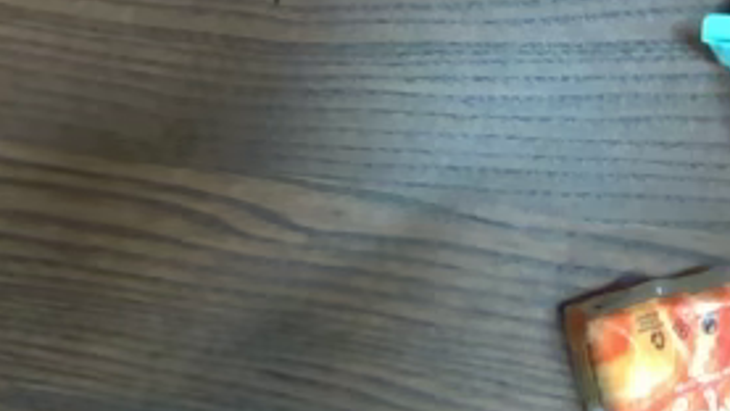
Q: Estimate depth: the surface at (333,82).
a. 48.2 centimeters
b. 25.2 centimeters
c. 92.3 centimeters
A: b.
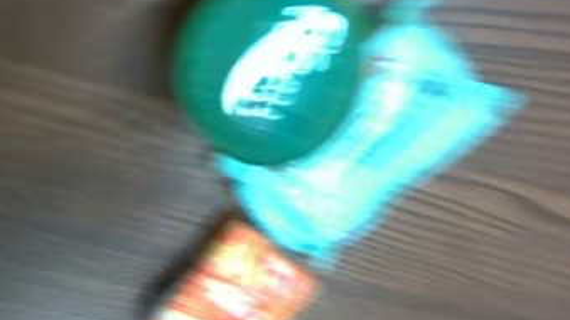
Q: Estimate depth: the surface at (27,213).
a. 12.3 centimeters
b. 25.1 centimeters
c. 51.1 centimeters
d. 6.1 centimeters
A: b.
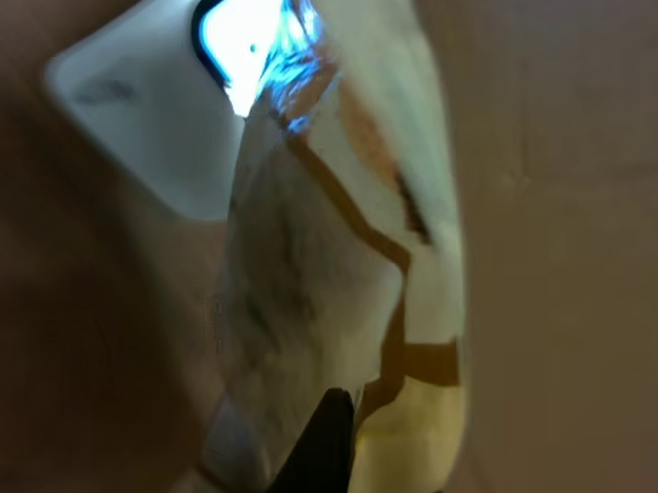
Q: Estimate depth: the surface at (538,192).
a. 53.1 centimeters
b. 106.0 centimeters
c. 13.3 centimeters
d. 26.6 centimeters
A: d.
